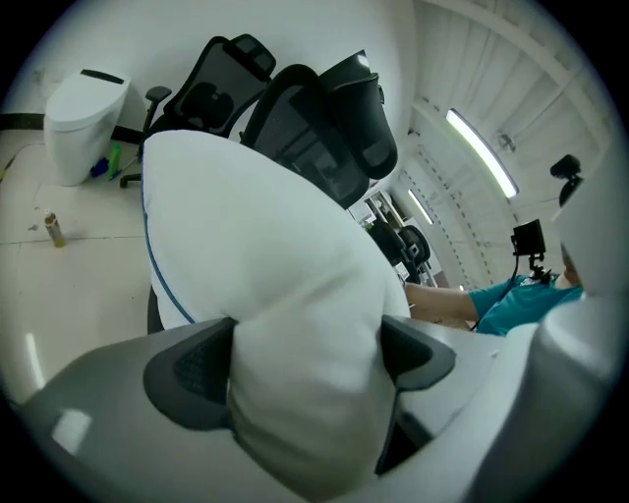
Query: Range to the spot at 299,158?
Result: 36.4 centimeters
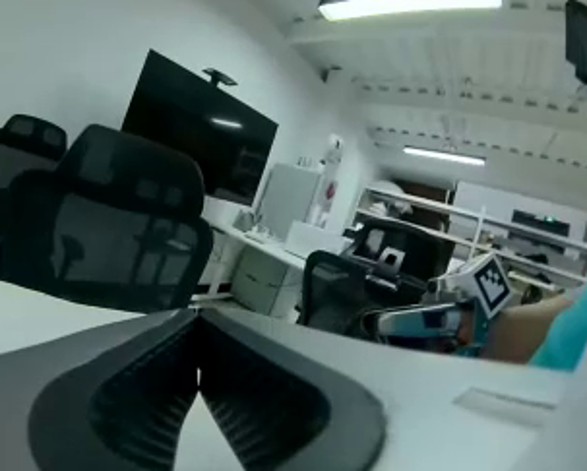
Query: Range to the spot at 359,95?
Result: 376.9 centimeters
